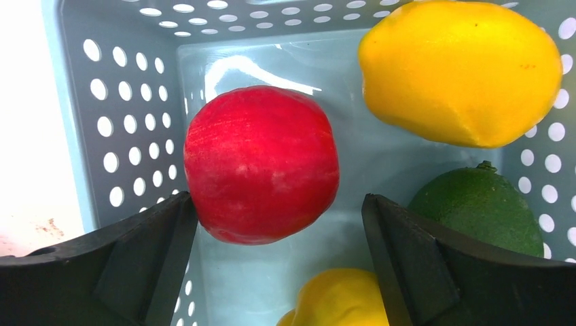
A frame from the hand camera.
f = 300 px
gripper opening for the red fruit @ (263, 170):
6.4 cm
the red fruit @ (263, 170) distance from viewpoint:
11.3 cm
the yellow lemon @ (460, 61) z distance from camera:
10.8 cm
